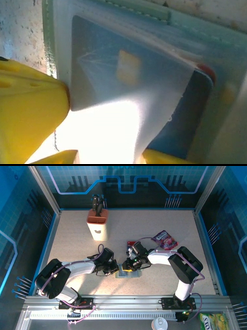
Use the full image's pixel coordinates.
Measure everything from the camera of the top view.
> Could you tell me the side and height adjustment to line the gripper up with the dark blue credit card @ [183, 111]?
Right: 2.2 centimeters; up: 2.7 centimeters
